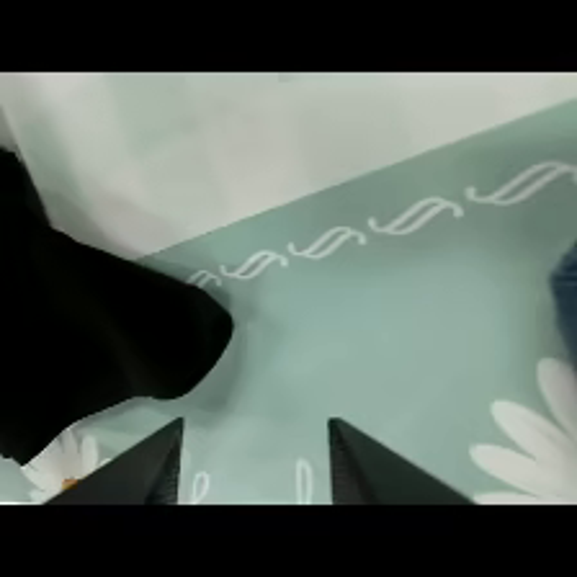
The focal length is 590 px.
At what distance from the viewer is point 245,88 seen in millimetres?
223

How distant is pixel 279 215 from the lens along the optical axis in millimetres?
233

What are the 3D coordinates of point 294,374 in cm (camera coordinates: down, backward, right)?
(2.3, -25.5, 1.9)

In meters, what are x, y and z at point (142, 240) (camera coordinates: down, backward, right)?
(-0.038, -0.279, -0.051)

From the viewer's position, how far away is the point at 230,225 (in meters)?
0.25

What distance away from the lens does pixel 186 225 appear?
0.26 metres

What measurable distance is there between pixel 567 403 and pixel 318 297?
0.10 meters

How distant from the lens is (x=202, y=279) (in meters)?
0.27

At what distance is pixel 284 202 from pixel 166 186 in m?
0.06

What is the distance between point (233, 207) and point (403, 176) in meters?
0.07

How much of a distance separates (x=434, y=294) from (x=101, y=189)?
163mm

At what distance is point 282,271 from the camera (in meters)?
0.24

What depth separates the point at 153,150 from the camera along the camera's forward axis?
257 millimetres

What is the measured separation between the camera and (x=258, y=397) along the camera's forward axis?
0.889 feet

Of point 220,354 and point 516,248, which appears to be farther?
point 220,354

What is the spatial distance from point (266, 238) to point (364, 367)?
0.07 metres

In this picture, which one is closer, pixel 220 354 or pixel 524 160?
pixel 524 160

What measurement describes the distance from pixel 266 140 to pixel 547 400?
137 mm

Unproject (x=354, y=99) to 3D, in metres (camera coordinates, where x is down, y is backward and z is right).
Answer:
(-0.076, -0.203, 0.036)

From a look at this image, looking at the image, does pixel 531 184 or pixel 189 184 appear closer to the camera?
pixel 531 184

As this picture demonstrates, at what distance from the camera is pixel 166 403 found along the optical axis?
1.015 feet
